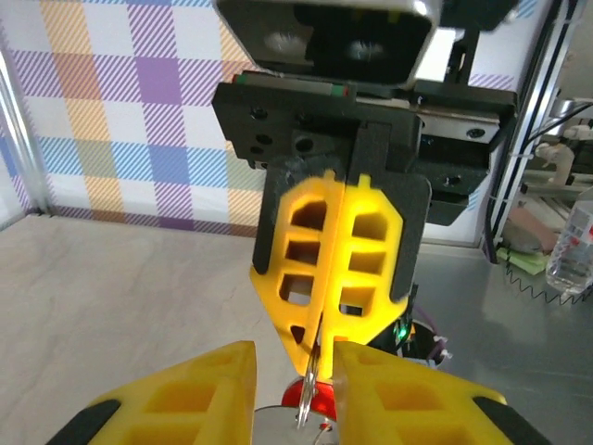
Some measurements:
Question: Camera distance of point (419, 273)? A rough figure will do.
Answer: 68 cm.

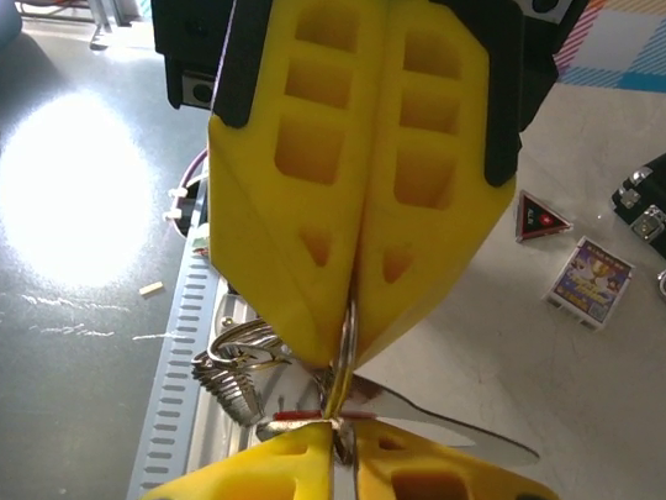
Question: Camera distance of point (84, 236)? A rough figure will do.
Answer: 48 cm.

